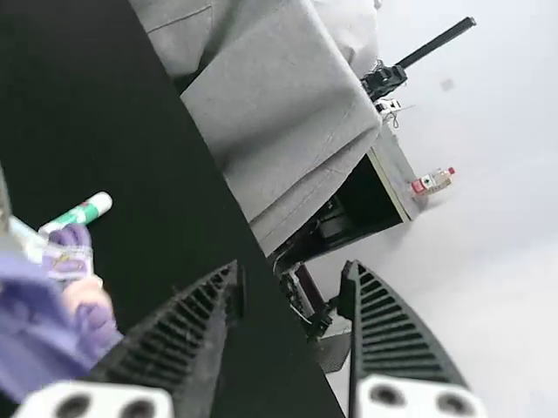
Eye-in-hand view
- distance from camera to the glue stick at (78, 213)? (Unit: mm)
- about 399 millimeters
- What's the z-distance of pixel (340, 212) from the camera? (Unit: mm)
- about 1864 millimeters
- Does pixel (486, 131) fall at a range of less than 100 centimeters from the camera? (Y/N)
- N
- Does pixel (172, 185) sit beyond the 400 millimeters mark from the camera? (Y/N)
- Y
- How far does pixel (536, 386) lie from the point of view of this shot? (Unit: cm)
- about 83.0 centimeters
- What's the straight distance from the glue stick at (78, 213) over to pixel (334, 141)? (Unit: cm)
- about 44.0 centimeters
